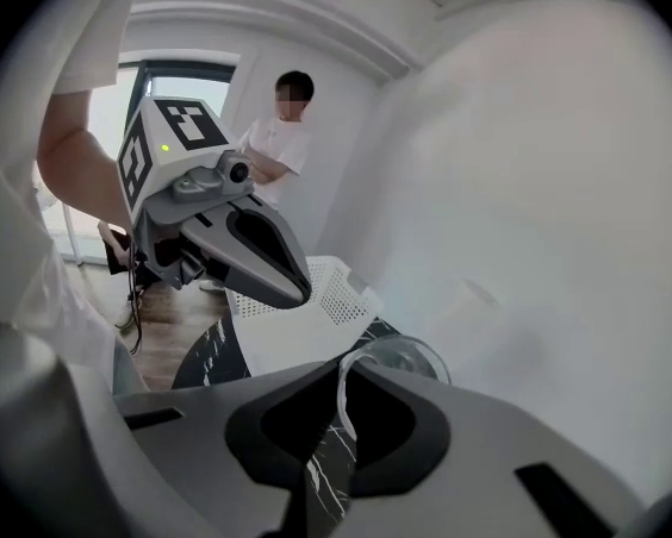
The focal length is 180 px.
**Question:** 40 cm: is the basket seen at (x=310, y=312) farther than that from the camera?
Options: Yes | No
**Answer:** Yes

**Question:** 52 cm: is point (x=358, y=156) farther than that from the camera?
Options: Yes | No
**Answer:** Yes

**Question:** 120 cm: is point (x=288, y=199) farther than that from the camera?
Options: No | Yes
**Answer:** Yes

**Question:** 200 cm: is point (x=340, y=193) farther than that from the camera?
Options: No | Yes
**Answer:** No

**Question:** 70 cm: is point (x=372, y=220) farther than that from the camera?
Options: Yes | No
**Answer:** Yes

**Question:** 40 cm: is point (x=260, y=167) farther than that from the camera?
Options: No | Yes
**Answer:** Yes

